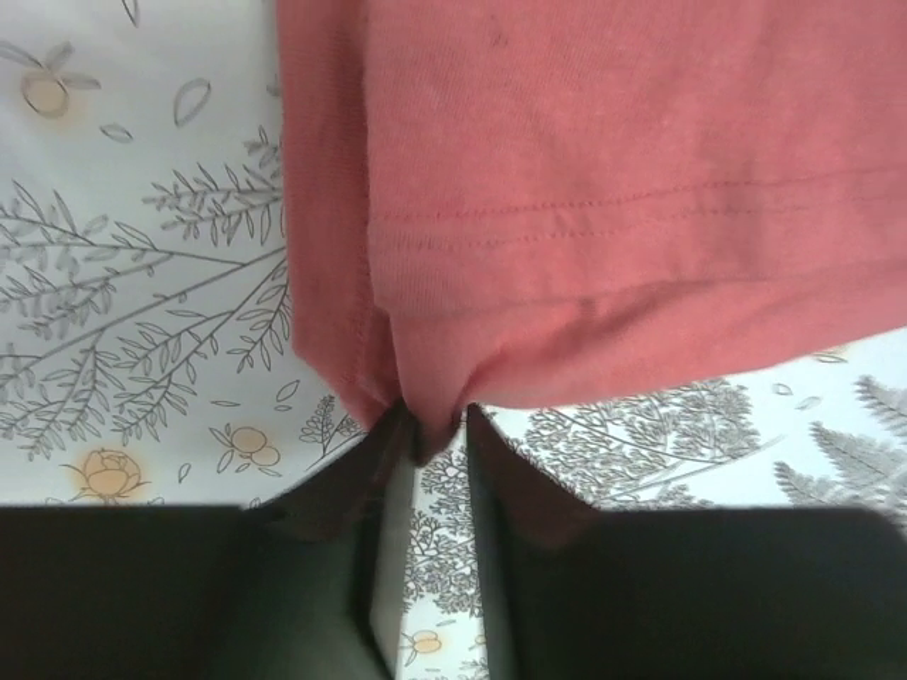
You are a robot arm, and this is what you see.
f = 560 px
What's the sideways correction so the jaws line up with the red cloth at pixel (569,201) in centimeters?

right by 3.0 cm

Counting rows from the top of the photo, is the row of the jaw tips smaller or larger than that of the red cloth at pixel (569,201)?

larger

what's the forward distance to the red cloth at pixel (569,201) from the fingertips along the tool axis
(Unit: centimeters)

about 2.4 cm

